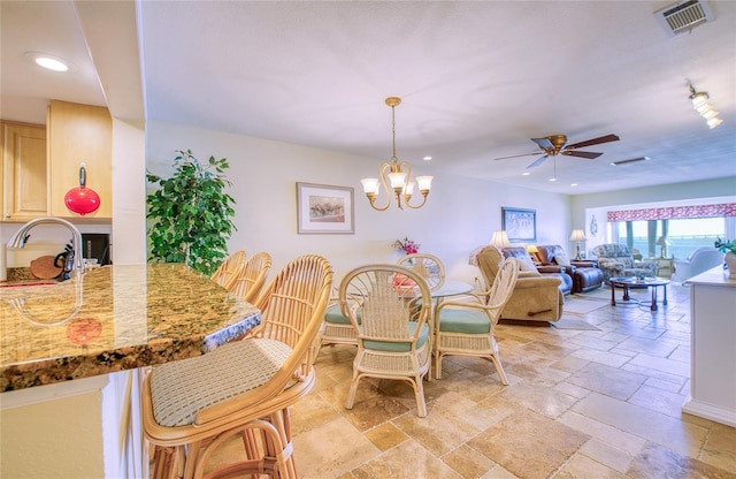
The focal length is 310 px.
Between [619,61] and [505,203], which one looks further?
[505,203]

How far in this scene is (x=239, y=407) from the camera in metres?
0.77

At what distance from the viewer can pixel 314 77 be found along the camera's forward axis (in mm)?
2252

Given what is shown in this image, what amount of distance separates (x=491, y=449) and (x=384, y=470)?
589mm

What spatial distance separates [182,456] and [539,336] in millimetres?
3639

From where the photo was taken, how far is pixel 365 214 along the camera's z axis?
4410 millimetres

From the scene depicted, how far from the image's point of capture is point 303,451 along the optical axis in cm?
163

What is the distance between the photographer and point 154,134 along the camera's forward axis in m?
2.99

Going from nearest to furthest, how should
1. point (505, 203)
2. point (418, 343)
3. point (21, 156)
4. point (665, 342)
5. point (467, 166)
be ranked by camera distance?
point (418, 343) < point (21, 156) < point (665, 342) < point (467, 166) < point (505, 203)

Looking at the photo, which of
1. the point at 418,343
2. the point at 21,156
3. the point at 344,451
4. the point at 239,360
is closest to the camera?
the point at 239,360

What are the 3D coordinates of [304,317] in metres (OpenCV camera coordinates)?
(-0.22, 0.27, 1.06)

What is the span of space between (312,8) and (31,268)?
123 inches

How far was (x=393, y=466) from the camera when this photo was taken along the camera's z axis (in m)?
1.52

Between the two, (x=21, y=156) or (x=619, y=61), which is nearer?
(x=619, y=61)

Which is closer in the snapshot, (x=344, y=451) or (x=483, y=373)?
(x=344, y=451)

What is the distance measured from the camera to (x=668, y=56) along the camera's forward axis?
6.75 ft

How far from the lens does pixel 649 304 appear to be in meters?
4.84

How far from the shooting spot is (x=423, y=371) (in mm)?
2004

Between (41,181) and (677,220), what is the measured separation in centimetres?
1112

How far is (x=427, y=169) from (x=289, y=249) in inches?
110

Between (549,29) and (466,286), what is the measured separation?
6.24 feet

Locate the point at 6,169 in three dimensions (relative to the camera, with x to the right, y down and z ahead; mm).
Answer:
(-2875, -553, 2432)

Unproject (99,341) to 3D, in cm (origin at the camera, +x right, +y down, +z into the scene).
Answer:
(-38, 14, 43)
